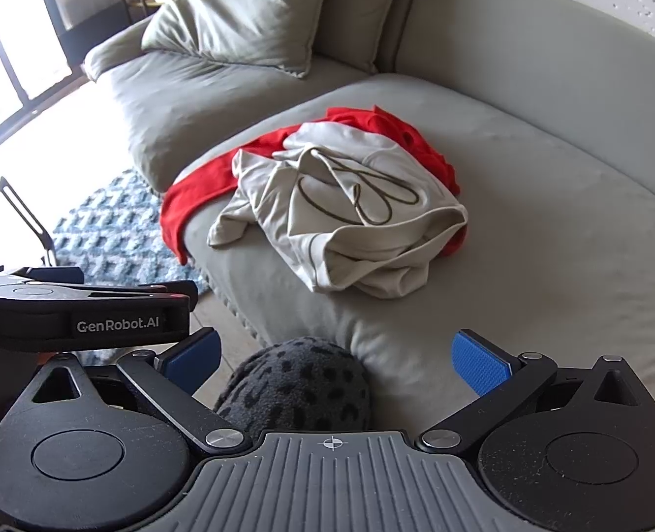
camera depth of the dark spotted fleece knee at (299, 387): 30.4 centimetres
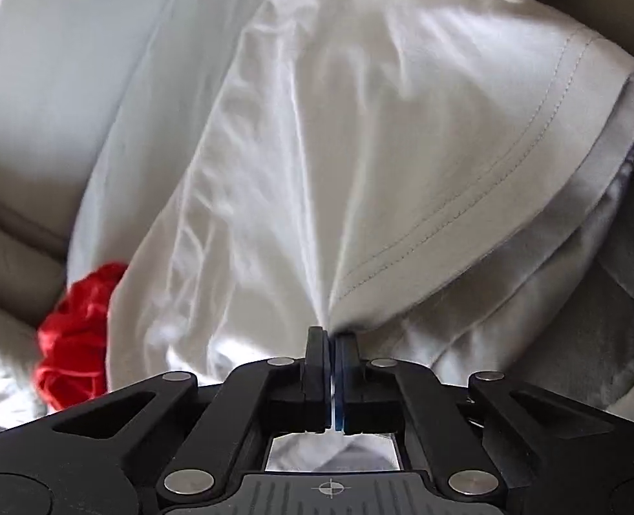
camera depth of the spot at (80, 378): 51.7 centimetres
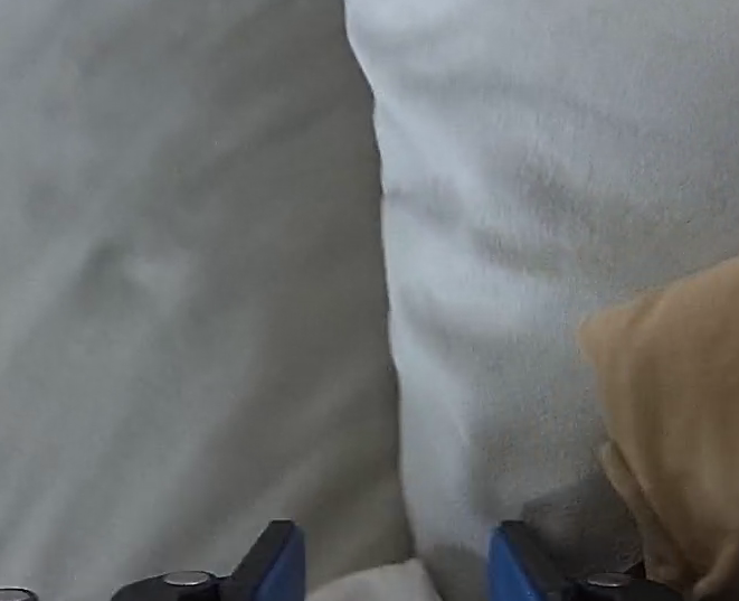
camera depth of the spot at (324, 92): 25.9 centimetres
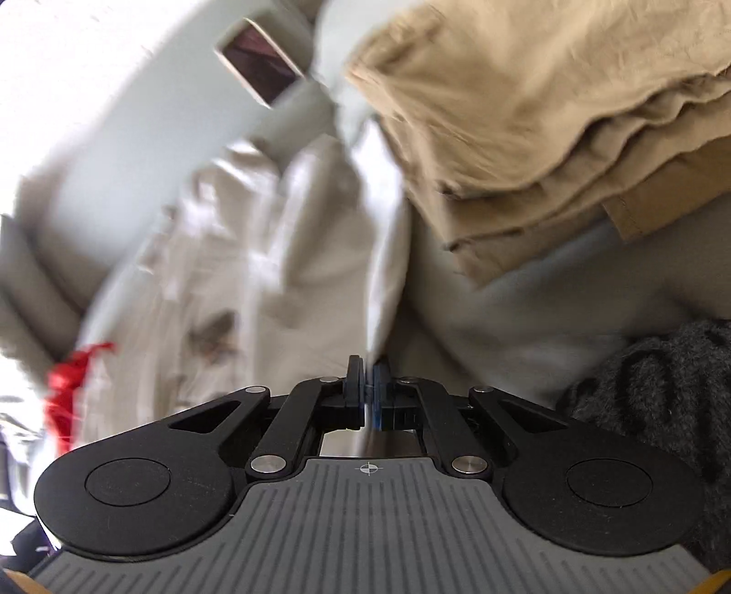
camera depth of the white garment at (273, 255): 24.4 centimetres
